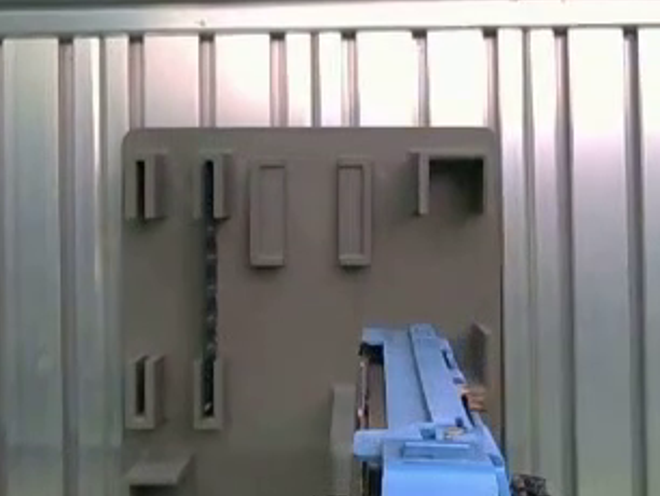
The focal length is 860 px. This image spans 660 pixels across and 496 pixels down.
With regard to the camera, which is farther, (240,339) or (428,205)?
(240,339)

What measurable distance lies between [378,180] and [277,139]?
59 millimetres

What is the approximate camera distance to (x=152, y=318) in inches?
18.66

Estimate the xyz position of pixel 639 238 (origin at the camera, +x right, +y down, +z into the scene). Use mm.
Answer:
(174, -6, 471)

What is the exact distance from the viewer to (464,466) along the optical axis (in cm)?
13.6

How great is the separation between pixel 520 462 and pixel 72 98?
32.2 centimetres

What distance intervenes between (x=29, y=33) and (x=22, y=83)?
2.8 cm

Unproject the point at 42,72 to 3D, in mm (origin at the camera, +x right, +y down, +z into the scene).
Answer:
(-160, -98, 475)

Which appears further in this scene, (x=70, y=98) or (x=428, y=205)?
(x=70, y=98)

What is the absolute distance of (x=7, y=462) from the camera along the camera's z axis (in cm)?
49.0

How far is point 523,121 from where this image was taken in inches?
18.48

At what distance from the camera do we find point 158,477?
1.453ft

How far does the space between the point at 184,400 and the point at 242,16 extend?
0.213 meters

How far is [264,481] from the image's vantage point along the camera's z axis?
0.479 meters

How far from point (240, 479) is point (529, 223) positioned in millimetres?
212

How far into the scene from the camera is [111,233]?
47.9 centimetres

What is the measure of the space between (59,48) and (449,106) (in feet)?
0.722

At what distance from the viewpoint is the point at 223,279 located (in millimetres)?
470

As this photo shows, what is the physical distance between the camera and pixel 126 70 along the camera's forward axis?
1.553 ft

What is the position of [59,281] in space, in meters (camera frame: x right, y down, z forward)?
(-0.149, 0.018, 0.482)
